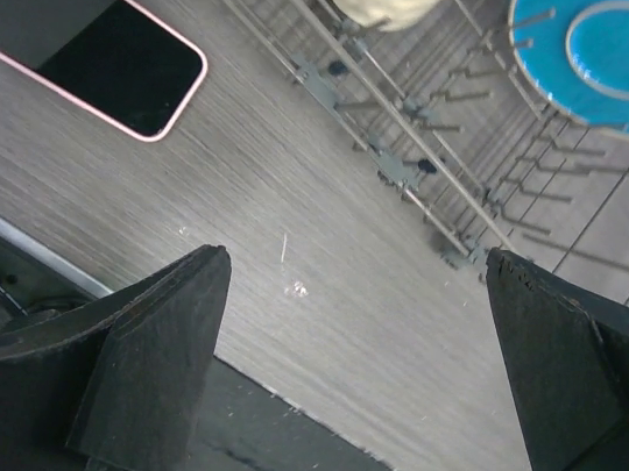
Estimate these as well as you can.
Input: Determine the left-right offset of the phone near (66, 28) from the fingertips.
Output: Left by 18.5 centimetres
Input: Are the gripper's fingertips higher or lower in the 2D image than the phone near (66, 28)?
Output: Lower
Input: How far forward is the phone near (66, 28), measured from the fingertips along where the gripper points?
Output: 19.0 centimetres
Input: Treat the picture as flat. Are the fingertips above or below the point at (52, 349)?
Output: Above
